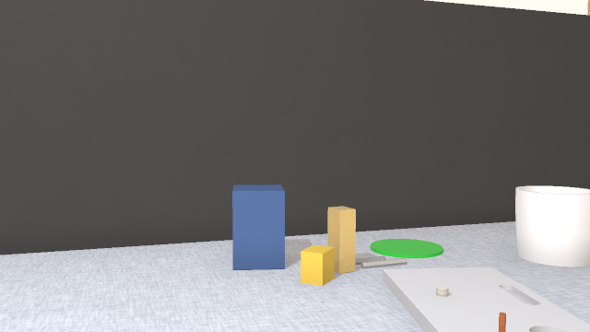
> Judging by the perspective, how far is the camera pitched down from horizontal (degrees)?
4
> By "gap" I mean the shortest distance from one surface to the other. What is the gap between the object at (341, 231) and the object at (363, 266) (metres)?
0.014
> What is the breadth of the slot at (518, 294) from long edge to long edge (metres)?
0.013
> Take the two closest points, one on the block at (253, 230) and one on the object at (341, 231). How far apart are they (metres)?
0.048
